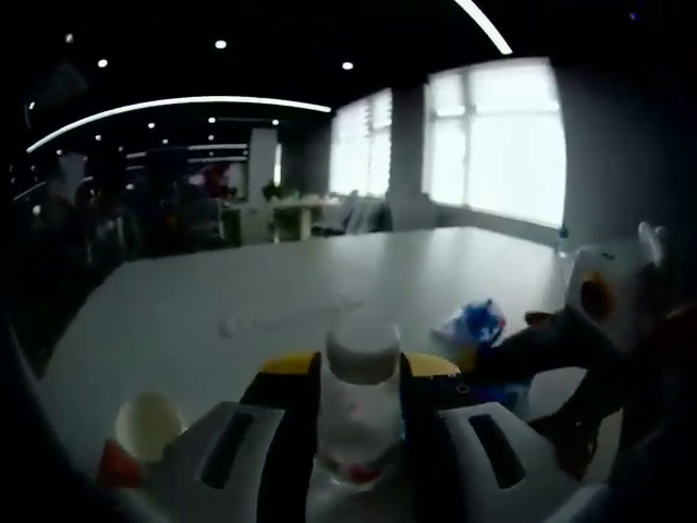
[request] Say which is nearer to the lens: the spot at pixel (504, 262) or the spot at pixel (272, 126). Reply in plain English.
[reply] The nearer to the camera, of the spot at pixel (504, 262) and the spot at pixel (272, 126), is the spot at pixel (504, 262).
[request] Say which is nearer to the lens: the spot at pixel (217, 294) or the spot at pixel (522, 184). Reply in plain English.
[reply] The nearer to the camera, of the spot at pixel (217, 294) and the spot at pixel (522, 184), is the spot at pixel (217, 294).
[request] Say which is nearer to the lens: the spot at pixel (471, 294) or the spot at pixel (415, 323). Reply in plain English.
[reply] The nearer to the camera, of the spot at pixel (471, 294) and the spot at pixel (415, 323), is the spot at pixel (415, 323).
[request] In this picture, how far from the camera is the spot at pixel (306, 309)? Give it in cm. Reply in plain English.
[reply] Along the camera's viewing axis, the spot at pixel (306, 309) is 44.2cm out.
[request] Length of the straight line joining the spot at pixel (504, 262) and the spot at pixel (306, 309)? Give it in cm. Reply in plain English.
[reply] The distance of the spot at pixel (504, 262) from the spot at pixel (306, 309) is about 84.3cm.
